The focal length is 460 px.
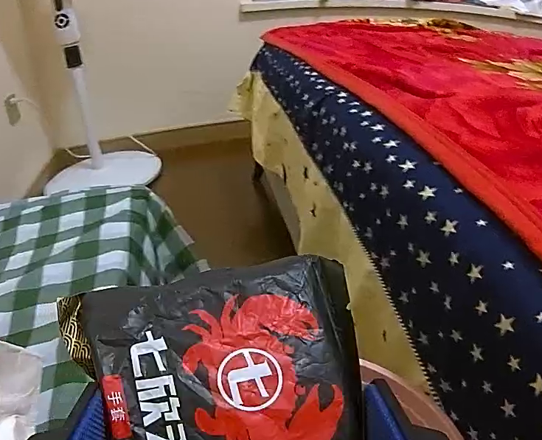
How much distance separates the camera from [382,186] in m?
0.364

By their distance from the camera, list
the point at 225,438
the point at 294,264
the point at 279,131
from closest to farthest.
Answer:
1. the point at 225,438
2. the point at 294,264
3. the point at 279,131

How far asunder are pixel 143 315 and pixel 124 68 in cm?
152.8

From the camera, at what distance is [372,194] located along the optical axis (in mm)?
385

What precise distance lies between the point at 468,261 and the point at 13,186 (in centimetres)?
127.3

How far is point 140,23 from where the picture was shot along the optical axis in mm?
1397

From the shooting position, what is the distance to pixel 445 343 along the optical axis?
274 mm

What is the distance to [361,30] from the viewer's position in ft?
2.889

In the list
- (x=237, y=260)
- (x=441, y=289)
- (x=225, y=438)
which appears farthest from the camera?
(x=237, y=260)

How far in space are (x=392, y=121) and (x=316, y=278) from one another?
0.320 meters

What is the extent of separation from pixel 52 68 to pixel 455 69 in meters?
1.361

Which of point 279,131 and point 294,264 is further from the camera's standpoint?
point 279,131

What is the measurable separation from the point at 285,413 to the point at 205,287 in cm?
3.9

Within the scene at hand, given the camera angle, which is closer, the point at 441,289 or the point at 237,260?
the point at 441,289

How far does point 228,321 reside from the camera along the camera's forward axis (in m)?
0.114

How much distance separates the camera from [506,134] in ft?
1.076

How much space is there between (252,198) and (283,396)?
120.8cm

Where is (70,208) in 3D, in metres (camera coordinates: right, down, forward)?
(-0.254, -0.020, 0.539)

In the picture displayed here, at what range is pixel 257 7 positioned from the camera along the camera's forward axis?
145.6 centimetres

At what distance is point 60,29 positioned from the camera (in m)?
1.155

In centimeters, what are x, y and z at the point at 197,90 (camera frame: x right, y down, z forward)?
(-25.4, -46.7, 155.9)

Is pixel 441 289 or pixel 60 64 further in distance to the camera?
pixel 60 64

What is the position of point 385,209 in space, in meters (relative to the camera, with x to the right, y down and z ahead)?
(0.092, -0.010, 0.358)
